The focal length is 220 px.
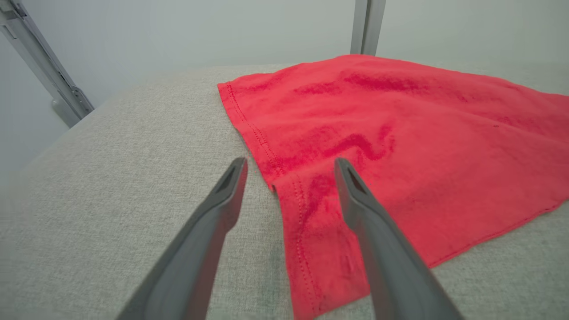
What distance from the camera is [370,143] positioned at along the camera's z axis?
7.64 inches

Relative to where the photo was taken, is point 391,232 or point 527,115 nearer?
point 391,232

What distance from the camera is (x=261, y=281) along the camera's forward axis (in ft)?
0.451

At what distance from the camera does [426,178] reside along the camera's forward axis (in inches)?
6.54

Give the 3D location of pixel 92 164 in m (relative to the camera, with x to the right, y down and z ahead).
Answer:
(-0.207, 0.012, 0.226)

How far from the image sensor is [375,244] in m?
0.067

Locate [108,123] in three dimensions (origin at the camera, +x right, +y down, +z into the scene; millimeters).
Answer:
(-240, -40, 288)

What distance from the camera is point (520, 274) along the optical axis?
0.125 meters

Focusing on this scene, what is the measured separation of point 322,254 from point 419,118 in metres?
0.164

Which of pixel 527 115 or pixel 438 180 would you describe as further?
pixel 527 115

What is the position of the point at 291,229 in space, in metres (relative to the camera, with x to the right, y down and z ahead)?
(0.005, 0.050, 0.143)

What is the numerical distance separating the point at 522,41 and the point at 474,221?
2.623 feet

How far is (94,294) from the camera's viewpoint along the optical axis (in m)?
0.137

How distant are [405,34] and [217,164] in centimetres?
66.6

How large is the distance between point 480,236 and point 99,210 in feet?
0.968

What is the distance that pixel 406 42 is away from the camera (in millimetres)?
620

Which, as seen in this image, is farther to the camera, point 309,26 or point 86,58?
point 86,58

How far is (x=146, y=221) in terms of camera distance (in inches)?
6.72

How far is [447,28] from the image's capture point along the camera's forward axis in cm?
58.4

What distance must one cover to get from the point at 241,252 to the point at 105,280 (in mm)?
96

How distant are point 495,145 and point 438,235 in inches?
4.19

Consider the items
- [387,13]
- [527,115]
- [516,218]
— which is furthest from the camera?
[387,13]

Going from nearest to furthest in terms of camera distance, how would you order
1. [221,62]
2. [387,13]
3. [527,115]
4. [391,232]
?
1. [391,232]
2. [527,115]
3. [387,13]
4. [221,62]
